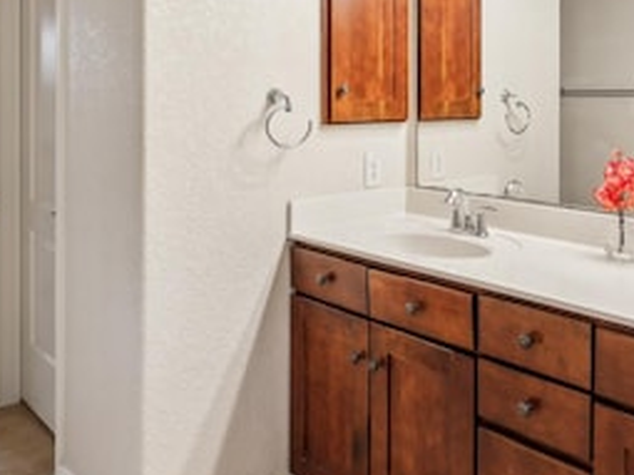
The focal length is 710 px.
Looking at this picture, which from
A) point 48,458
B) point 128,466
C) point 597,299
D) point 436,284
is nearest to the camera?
point 597,299

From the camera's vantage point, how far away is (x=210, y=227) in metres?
2.18

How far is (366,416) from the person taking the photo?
2.15 m

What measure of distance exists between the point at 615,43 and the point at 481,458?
49.8 inches

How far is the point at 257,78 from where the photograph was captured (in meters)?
2.20

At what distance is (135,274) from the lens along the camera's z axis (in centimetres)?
210

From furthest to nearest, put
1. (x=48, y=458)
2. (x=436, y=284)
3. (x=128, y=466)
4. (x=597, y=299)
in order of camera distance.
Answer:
(x=48, y=458) > (x=128, y=466) > (x=436, y=284) > (x=597, y=299)

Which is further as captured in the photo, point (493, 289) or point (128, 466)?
point (128, 466)

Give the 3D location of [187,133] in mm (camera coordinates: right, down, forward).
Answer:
(-371, -313, 2076)

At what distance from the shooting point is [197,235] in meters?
2.15

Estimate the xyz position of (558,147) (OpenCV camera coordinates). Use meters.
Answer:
(0.79, -0.30, 2.26)

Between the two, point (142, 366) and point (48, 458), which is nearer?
point (142, 366)

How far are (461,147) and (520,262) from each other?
0.75 meters

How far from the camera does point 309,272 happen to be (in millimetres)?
2318

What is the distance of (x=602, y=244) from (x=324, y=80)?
3.39 feet

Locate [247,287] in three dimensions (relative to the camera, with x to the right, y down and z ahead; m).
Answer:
(-0.21, 0.14, 2.31)

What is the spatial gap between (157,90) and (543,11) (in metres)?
1.30

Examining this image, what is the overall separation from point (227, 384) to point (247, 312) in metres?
0.22

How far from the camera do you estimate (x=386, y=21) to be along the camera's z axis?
2493 millimetres

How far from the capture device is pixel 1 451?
2.93 m

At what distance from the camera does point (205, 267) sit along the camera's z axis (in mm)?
2188

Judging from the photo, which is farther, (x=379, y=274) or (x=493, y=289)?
(x=379, y=274)

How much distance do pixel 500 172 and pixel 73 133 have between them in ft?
4.76
